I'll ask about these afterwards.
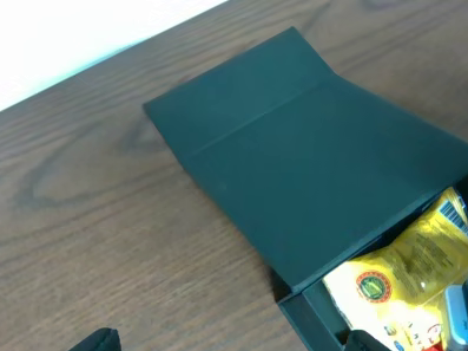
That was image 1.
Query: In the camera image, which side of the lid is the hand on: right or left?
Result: left
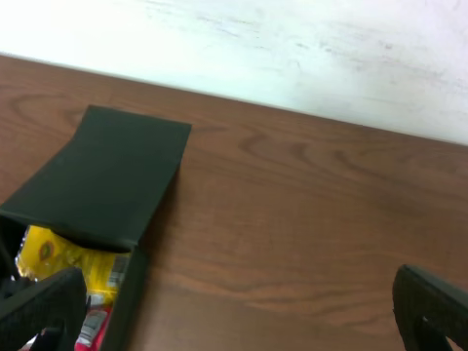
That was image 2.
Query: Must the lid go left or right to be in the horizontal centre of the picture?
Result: right
